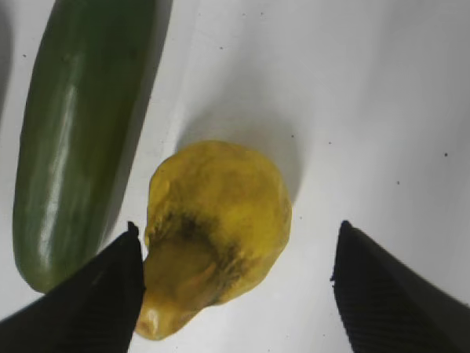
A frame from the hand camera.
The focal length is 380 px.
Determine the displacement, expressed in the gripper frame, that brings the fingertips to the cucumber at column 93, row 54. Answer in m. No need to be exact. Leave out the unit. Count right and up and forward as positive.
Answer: (-0.06, 0.05, 0.07)
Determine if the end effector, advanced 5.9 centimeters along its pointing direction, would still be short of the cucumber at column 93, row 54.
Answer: yes
